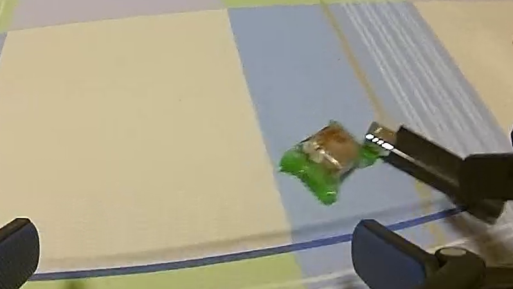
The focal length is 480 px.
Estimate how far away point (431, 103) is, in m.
0.261
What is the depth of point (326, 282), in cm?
18.4
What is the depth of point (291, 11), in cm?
32.2
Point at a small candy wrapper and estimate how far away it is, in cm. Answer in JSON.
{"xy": [324, 158], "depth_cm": 21.3}
